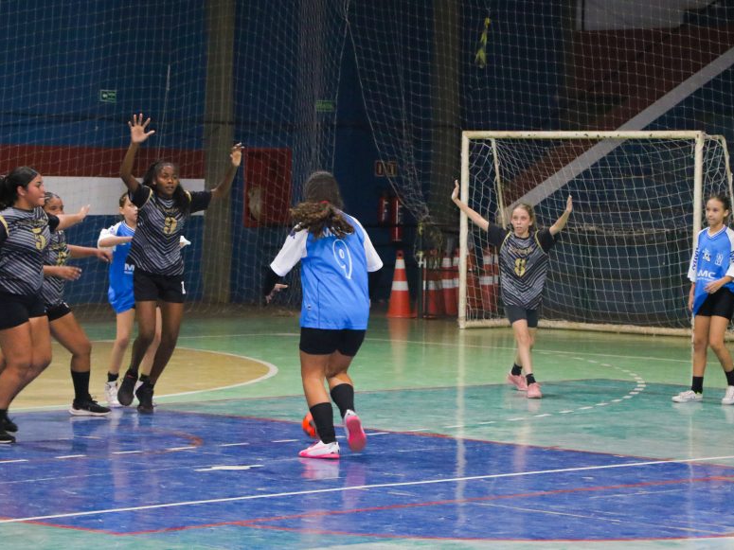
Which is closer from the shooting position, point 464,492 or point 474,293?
point 464,492

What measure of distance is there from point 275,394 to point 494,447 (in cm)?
363

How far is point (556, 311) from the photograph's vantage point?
76.2ft

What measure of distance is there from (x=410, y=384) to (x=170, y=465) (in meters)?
5.36

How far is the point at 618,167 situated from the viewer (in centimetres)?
2480

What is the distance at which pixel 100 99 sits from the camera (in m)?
24.3

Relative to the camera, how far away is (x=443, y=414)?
11895 mm

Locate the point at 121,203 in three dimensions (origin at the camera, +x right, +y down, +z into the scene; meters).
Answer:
(-2.14, -0.63, 12.47)

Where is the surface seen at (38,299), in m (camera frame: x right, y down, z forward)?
(-2.35, 0.18, 10.21)

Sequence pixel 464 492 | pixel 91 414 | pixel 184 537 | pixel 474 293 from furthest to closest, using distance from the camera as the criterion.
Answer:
pixel 474 293, pixel 91 414, pixel 464 492, pixel 184 537

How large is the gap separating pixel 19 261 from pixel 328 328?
7.59 ft

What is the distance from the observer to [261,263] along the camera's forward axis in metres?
25.9

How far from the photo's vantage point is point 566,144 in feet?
81.9

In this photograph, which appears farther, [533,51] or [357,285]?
[533,51]

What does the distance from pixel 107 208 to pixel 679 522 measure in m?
17.9

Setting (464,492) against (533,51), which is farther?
(533,51)

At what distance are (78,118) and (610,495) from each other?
17352 mm

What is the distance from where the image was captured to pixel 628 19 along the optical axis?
26.0 m

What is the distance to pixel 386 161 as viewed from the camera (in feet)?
86.6

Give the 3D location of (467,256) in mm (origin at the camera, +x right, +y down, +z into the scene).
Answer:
(1558, -294, 22311)

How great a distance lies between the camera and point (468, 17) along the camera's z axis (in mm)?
26050

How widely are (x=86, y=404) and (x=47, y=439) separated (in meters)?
1.28

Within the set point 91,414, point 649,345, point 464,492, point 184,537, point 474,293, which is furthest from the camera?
point 474,293
